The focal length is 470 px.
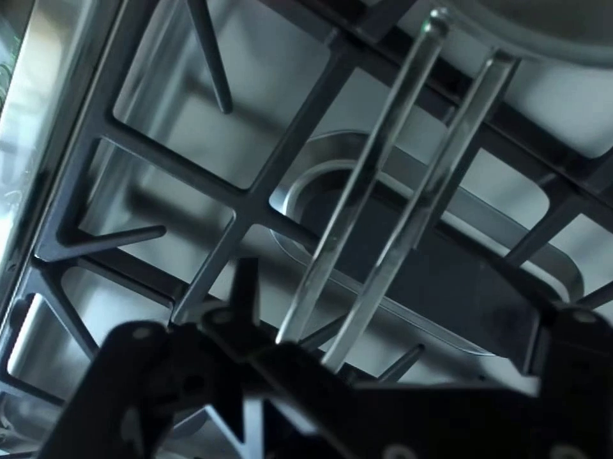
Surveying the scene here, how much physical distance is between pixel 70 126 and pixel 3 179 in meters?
0.06

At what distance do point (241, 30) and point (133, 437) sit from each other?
25.0 centimetres

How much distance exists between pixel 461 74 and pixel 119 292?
0.28 meters

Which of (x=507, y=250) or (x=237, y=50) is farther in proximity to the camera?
(x=507, y=250)

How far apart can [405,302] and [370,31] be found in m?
0.20

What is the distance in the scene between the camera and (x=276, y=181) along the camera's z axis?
10.51 inches

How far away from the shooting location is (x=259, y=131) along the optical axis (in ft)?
0.98

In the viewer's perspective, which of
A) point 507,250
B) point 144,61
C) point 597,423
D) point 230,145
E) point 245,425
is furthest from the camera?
point 507,250

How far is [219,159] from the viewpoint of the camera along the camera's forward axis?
30.3cm

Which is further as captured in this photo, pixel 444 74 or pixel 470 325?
pixel 470 325

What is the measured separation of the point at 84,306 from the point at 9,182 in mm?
114

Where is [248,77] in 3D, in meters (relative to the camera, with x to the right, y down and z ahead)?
(-0.037, -0.095, 0.290)

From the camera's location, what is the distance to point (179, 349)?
0.368 ft

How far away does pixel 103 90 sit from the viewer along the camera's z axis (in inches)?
9.45

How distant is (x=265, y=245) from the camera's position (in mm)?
370

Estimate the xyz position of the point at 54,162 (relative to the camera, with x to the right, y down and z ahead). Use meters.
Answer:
(-0.151, -0.040, 0.273)

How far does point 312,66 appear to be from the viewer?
28.2 cm

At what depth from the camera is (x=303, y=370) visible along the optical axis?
3.63 inches

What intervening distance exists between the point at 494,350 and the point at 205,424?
10.51 inches

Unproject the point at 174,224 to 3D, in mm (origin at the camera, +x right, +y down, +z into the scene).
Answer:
(-102, -4, 354)

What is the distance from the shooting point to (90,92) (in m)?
0.24

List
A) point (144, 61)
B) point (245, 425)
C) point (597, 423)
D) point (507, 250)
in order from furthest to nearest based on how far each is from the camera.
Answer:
point (507, 250) > point (144, 61) > point (245, 425) > point (597, 423)

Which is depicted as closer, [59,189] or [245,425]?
[245,425]
